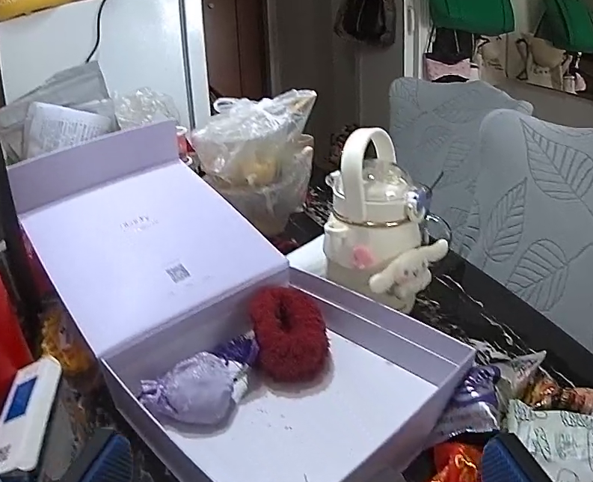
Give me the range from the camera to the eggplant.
Eggplant not visible

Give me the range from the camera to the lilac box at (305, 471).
30.3 centimetres

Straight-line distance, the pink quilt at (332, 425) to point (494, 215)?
No pink quilt in view

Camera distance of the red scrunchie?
39.5 centimetres

